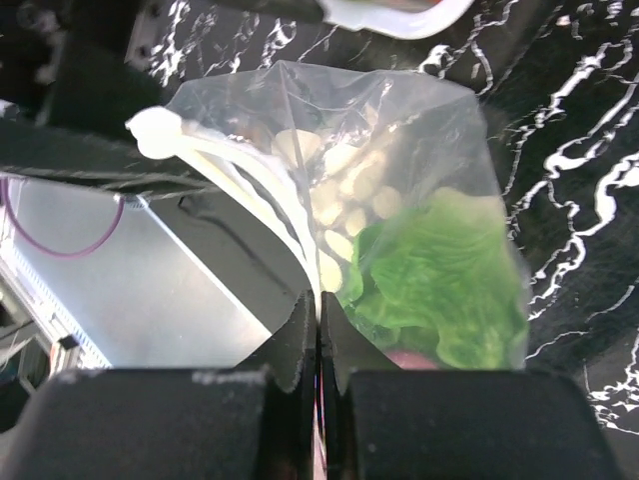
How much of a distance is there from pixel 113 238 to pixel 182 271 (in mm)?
156

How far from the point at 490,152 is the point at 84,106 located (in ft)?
0.951

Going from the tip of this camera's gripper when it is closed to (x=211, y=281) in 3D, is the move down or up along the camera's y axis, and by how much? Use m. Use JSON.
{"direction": "down", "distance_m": 0.030}

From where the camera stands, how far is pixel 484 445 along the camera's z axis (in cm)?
3.0

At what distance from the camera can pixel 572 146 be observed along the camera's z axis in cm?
29.6

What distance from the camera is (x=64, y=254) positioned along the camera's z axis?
0.695 m

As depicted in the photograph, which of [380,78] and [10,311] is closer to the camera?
[380,78]

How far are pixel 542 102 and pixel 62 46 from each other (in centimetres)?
31.0

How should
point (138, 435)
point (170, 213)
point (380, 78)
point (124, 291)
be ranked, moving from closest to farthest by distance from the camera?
point (138, 435) < point (380, 78) < point (170, 213) < point (124, 291)

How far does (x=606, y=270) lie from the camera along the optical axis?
0.994 feet

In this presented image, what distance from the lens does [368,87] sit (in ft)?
1.106

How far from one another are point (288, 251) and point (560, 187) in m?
0.274

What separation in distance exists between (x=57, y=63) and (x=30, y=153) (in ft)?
0.150

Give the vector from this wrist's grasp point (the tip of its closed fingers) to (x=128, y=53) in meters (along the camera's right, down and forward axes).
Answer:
(-0.091, -0.109, 0.034)

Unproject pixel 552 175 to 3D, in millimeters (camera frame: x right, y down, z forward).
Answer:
(181, -54, 306)

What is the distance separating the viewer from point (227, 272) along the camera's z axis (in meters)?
0.502

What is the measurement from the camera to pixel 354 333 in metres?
0.097

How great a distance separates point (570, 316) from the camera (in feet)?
1.060

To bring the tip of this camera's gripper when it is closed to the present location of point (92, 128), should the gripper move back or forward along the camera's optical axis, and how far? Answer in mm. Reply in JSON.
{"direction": "forward", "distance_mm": 21}

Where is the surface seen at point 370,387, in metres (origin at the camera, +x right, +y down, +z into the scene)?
(0.005, 0.014, 0.039)

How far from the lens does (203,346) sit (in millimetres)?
560

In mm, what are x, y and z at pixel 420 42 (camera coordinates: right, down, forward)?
(83, -172, 331)

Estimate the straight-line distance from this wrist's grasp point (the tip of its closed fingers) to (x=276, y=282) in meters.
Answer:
0.323

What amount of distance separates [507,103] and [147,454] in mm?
348

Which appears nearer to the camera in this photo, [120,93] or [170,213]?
[120,93]

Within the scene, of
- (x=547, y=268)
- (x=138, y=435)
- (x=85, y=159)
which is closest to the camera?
(x=138, y=435)

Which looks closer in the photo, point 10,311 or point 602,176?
point 602,176
